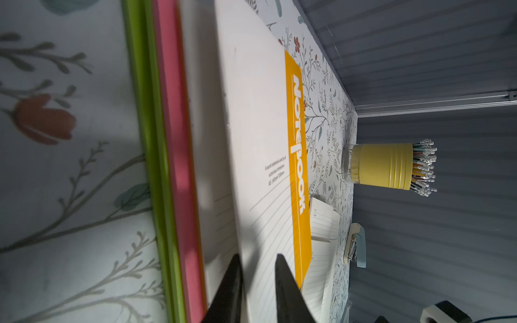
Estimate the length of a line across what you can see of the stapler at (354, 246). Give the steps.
Actual size ≈ 12.9 cm
Edges: (354, 223), (354, 260)
Size in the image = 260 - 223 = 37 px
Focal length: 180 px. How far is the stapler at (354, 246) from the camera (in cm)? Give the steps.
Depth = focal length · actual size / size in the image = 180 · 12.9 / 37 = 62.8 cm
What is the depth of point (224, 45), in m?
0.076
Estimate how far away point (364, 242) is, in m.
0.642
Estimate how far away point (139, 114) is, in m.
0.093
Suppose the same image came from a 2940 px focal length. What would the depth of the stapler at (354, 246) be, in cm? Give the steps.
Depth = focal length · actual size / size in the image = 2940 · 12.9 / 37 = 1025.0 cm
